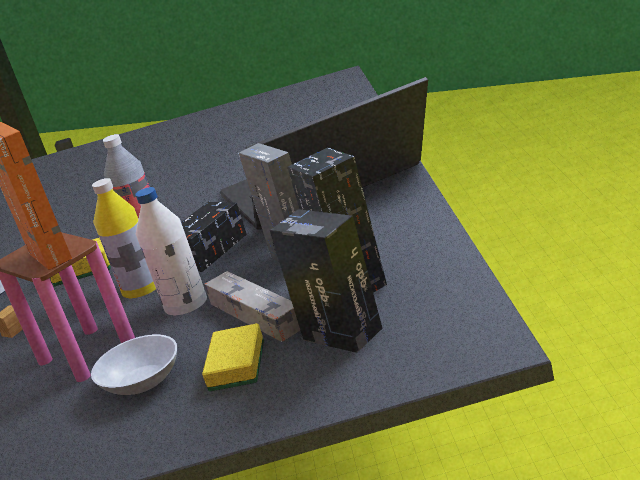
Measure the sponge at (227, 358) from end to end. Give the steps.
Actual size ≈ 7.6 cm
Edges: (205, 362), (261, 352)
Size in pixels = √((261 - 205)² + (362 - 352)²) = 57 px
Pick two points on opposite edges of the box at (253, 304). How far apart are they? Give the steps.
Actual size ≈ 5.5 cm
Edges: (245, 321), (262, 287)
Size in pixels = √((262 - 245)² + (321 - 287)²) = 38 px
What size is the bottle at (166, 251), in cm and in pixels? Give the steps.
Actual size ≈ 20.2 cm
Edges: (143, 189), (189, 311)
Size in pixels = √((189 - 143)² + (311 - 189)²) = 130 px
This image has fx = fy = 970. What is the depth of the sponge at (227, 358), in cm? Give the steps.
Depth = focal length × actual size / size in pixels = 970 × 7.6 / 57 = 129.3 cm
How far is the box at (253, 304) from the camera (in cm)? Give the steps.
Depth = focal length × actual size / size in pixels = 970 × 5.5 / 38 = 140.4 cm
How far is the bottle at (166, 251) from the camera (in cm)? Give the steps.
Depth = focal length × actual size / size in pixels = 970 × 20.2 / 130 = 150.7 cm
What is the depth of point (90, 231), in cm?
190.5
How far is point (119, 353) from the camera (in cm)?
138.5
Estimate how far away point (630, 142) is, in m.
3.46
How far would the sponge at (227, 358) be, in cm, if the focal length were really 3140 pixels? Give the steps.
Depth = focal length × actual size / size in pixels = 3140 × 7.6 / 57 = 418.7 cm
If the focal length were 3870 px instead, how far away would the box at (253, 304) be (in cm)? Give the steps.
Depth = focal length × actual size / size in pixels = 3870 × 5.5 / 38 = 560.1 cm
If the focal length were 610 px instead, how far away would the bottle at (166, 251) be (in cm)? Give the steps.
Depth = focal length × actual size / size in pixels = 610 × 20.2 / 130 = 94.8 cm
